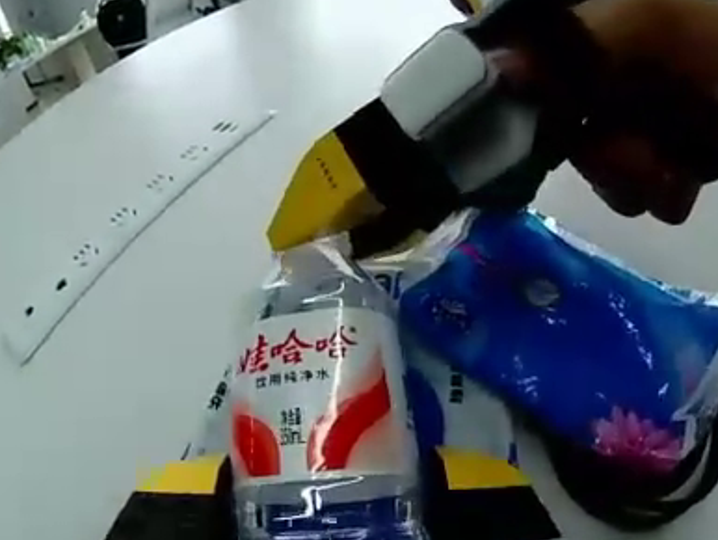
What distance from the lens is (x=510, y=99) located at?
0.316 feet

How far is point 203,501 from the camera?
0.254 ft

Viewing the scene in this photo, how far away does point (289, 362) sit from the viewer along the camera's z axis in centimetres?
9.9

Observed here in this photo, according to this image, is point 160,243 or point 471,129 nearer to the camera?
point 471,129

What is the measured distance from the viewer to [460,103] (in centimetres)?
9.7

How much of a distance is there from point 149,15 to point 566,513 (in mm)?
2372

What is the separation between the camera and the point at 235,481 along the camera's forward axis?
90mm

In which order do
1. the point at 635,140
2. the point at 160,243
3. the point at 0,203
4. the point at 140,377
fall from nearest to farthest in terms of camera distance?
the point at 635,140, the point at 140,377, the point at 160,243, the point at 0,203

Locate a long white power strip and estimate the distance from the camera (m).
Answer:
(136, 216), 0.258 m

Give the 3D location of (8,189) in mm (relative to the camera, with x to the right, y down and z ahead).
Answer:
(-446, -115, 348)

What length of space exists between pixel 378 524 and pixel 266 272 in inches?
6.09

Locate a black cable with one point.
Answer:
(657, 496)

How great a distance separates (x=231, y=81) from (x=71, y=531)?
45.9 cm

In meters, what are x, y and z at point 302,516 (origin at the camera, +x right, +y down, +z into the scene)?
(-0.012, 0.058, 0.079)

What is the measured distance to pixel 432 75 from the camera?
9.8 cm

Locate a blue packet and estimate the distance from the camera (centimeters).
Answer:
(573, 337), 13.3 centimeters

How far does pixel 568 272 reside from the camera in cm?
14.6

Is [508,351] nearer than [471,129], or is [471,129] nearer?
[471,129]

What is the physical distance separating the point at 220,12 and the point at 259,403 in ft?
3.394

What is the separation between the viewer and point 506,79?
92mm

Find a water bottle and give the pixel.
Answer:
(319,449)
